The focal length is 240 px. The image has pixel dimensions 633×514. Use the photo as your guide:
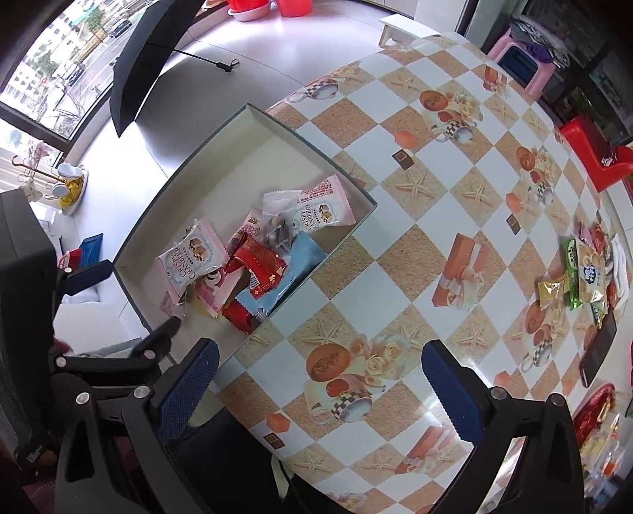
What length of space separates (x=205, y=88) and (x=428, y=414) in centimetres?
148.0

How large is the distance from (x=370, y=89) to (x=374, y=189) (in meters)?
0.15

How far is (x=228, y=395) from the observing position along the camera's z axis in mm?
232

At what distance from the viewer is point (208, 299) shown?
0.23 meters

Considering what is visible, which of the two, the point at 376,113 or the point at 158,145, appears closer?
the point at 376,113

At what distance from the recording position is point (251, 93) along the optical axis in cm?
90.0

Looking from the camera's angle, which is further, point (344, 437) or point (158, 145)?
point (158, 145)

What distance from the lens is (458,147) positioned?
239 millimetres

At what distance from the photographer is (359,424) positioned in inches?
8.59

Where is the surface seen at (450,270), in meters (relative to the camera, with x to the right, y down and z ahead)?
(0.141, 0.006, 0.227)

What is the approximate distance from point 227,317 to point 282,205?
12.6 cm

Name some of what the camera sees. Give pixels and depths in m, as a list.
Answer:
- checkered table [415, 245]: 0.232 m

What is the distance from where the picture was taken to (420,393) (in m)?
0.22

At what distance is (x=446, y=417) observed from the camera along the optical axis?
0.21 m

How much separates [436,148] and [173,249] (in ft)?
1.06

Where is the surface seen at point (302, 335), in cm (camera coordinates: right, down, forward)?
(-1.3, 6.8, 23.2)

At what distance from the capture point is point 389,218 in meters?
0.24
